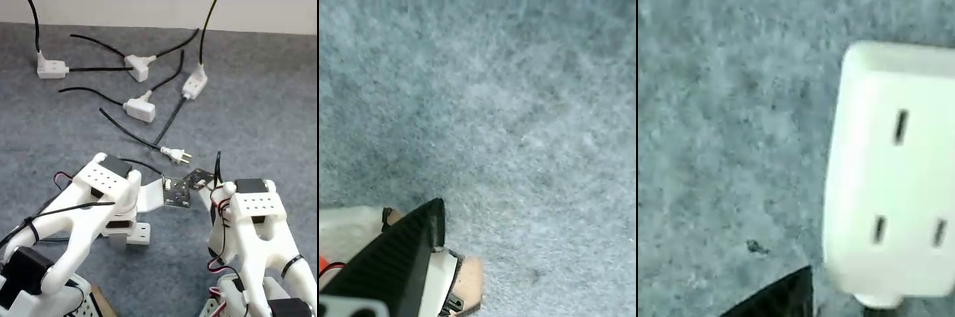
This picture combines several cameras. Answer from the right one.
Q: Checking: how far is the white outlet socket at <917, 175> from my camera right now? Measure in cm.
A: 11.0
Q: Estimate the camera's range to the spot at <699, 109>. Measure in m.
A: 0.123
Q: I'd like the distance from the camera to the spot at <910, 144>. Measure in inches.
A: 4.2
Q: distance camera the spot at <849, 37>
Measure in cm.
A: 11.8
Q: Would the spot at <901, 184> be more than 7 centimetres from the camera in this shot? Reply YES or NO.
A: YES
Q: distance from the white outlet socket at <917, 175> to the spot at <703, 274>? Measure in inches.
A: 2.3
